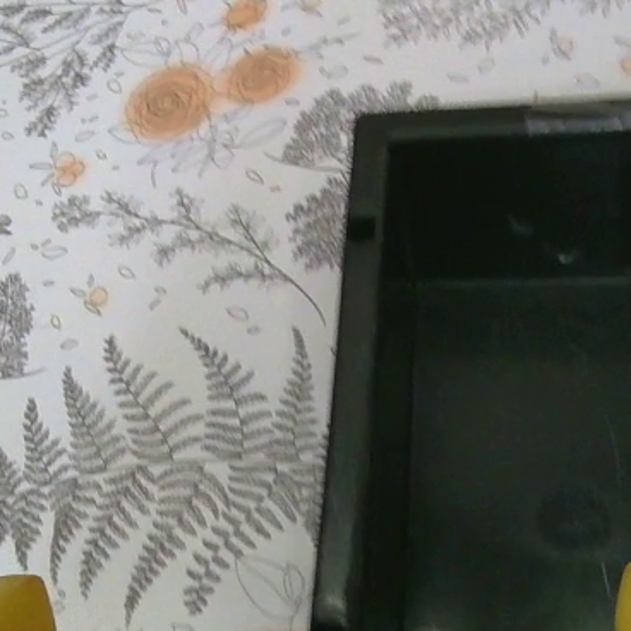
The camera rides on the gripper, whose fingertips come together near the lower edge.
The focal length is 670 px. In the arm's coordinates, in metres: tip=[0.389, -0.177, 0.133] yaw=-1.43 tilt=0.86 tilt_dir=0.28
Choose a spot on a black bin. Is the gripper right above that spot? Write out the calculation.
Black bin: pixel (570, 427)
Going straight down, the gripper lands at: (361, 611)
Error right in the image ≈ 0.058 m
Error up in the image ≈ 0.054 m
Image right, in the arm's axes = (cos(yaw), sin(yaw)) = (cos(-1.43), sin(-1.43)) = (0.140, -0.990)
Image up, in the arm's axes = (-sin(yaw), cos(yaw)) = (0.990, 0.140)
Move = error right · image right + error up · image up = 0.058 · (0.140, -0.990) + 0.054 · (0.990, 0.140) = (0.062, -0.050) m
Target = tip + move = (0.389, -0.177) + (0.062, -0.050) = (0.451, -0.227) m
Length of the move = √(0.062² + (-0.050)²) = 0.080 m
Lined up (within 0.02 m)? 0.080 ≥ 0.02, so no
